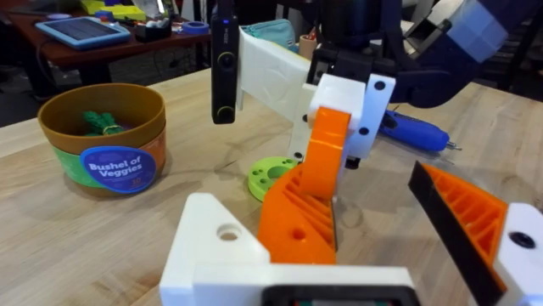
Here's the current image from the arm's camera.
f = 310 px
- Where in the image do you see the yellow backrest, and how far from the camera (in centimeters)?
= no yellow backrest in this image
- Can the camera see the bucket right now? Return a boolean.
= true
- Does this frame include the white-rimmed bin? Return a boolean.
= false
